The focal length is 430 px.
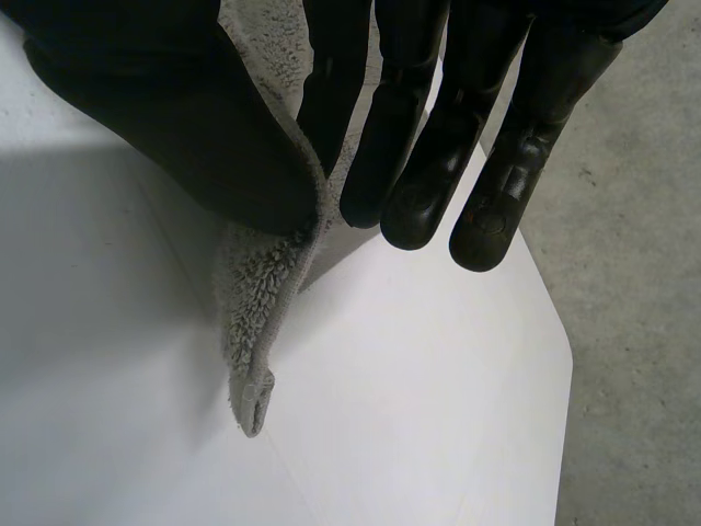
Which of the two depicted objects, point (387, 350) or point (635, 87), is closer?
point (387, 350)

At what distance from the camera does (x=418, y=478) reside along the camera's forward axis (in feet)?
0.785

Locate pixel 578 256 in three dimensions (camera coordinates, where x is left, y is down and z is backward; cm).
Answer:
(-32.8, -0.3, -60.5)

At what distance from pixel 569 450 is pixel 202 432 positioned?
733mm

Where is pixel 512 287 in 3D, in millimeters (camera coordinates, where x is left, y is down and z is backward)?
(-190, 32, -494)

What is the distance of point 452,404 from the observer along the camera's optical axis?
0.297 meters

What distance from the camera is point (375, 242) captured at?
288mm

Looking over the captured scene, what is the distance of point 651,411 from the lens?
618 mm

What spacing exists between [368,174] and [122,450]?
0.368ft

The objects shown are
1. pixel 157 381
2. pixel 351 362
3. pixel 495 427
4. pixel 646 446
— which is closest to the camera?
pixel 157 381

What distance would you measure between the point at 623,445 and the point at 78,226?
2.561 feet

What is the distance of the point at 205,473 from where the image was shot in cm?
14.7

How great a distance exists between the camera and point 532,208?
61.5 cm

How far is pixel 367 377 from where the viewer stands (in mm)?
233

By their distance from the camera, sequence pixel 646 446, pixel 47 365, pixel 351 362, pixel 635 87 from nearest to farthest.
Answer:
pixel 47 365, pixel 351 362, pixel 635 87, pixel 646 446

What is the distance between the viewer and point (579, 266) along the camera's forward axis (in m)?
0.608

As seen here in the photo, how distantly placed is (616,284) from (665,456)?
0.897ft

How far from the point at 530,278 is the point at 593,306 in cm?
12.0

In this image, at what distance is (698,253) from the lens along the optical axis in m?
0.535

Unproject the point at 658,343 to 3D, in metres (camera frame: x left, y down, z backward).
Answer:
(-0.429, 0.116, -0.587)

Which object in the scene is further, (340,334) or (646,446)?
(646,446)

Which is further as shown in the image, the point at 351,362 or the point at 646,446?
the point at 646,446

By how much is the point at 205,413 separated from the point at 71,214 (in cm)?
8.2
